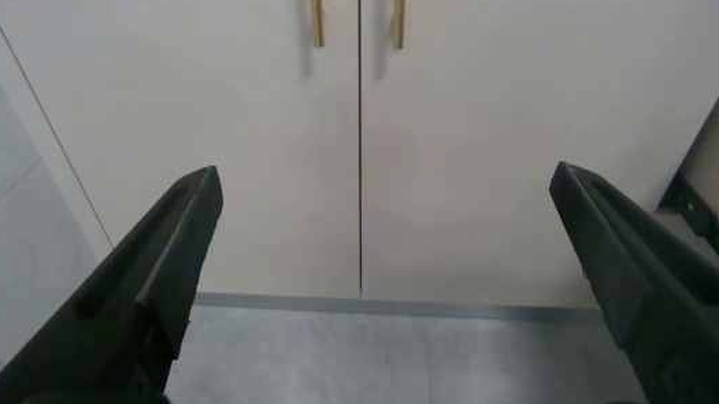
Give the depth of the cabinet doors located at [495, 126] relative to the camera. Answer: Maybe 55.3 cm.
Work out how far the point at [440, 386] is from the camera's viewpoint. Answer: Its depth is about 80.5 cm.
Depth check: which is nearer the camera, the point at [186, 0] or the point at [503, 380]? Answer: Going with the point at [186, 0].
